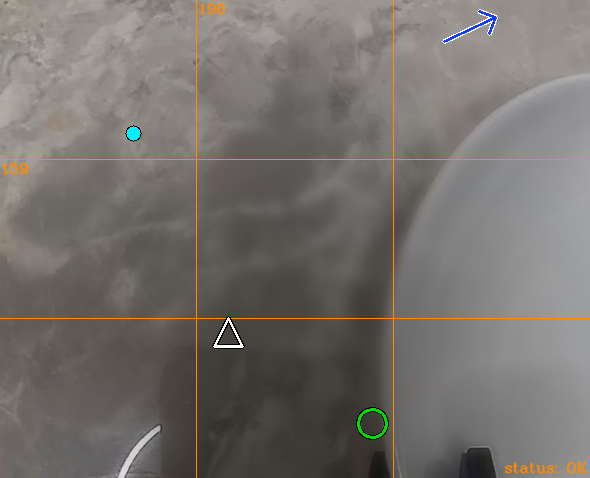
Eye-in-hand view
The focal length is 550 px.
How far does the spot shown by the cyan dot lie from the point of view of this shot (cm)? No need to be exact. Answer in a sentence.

Its depth is about 18 cm.

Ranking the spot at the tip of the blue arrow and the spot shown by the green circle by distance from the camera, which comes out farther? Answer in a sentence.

The spot at the tip of the blue arrow is further.

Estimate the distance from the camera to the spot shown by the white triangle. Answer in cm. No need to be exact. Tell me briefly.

Estimated at 16 cm.

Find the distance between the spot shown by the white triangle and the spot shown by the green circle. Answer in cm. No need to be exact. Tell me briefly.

About 5 cm apart.

